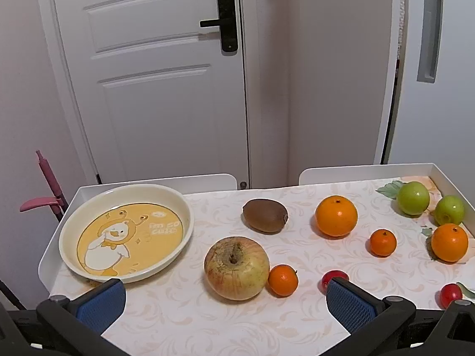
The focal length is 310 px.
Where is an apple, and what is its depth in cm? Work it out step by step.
Pixel: (235, 264)
Opposite edges: (207, 253), (266, 282)
Size in pixels = √((266 − 207)² + (282 − 253)²) = 66 px
True size ≈ 7.6 cm
Depth = focal length × true size / size in pixels = 310 × 7.6 / 66 = 35.7 cm
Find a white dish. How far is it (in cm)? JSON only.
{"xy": [136, 194], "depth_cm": 50.2}
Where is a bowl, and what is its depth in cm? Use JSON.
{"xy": [157, 230], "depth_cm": 46.4}
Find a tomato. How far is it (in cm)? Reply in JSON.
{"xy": [450, 292], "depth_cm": 30.8}
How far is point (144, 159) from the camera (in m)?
1.471
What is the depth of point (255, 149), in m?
1.472
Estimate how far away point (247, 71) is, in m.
1.214
